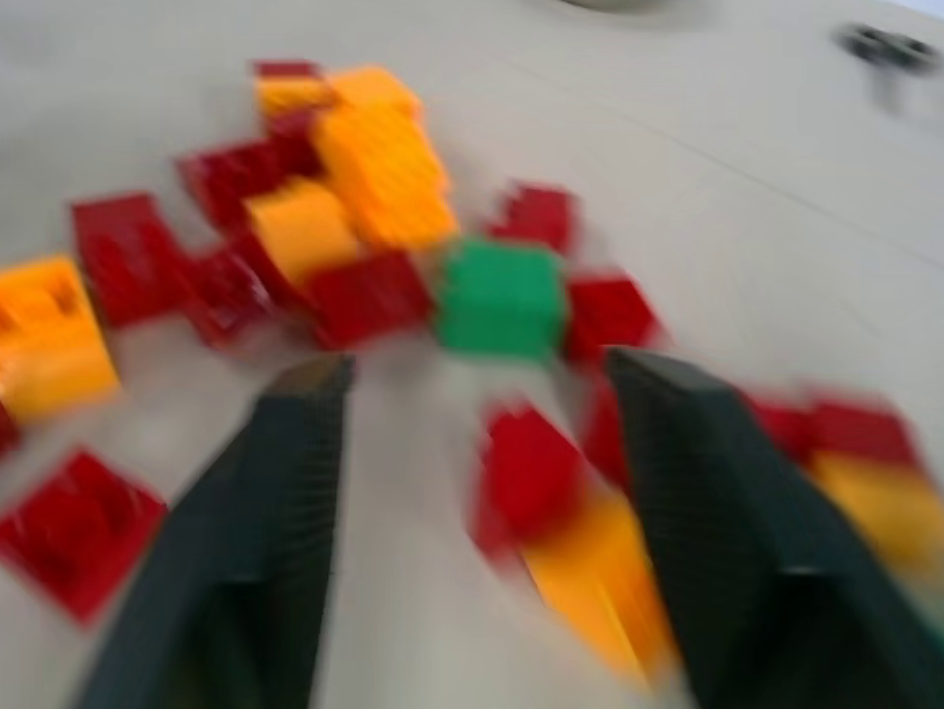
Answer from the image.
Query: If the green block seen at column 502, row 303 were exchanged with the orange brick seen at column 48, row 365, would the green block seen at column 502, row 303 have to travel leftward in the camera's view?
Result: yes
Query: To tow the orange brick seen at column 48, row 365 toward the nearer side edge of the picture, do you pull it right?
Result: no
